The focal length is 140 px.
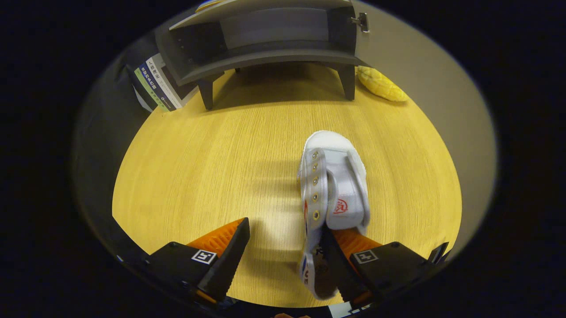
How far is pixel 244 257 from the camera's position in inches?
5.68

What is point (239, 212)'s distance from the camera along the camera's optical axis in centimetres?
17.4

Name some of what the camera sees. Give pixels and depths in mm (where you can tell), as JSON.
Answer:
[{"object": "white canvas shoe", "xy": [334, 185]}, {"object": "wooden counter", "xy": [198, 176], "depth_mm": 209}, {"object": "shoe cabinet", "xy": [265, 39]}]

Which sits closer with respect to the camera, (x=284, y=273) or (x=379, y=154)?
(x=284, y=273)

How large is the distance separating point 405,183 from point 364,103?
0.208m

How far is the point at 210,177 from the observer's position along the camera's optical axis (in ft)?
0.674

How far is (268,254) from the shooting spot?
144 mm

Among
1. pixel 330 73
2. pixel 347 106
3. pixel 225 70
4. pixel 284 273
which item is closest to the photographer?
pixel 284 273

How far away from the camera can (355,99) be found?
262mm

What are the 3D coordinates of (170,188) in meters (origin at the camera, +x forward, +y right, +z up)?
(0.206, -0.221, -0.052)

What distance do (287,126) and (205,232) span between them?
23.1cm

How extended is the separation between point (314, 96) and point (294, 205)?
24.3 cm

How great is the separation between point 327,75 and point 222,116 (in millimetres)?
302

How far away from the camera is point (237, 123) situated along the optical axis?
25.0 cm

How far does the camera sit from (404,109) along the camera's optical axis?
0.246m

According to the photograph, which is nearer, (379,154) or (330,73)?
(379,154)

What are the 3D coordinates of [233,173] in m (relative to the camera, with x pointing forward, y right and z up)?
(0.203, -0.079, -0.014)

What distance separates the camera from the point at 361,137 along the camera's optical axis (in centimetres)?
21.2
